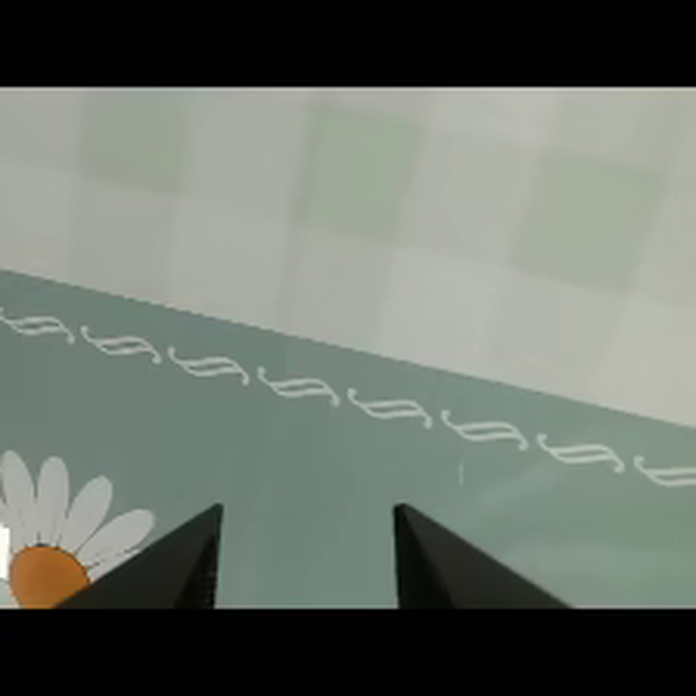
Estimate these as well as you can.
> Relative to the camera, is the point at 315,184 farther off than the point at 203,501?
No
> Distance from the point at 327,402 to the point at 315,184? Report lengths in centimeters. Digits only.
8.2
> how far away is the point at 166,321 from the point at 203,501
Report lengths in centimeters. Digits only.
7.8
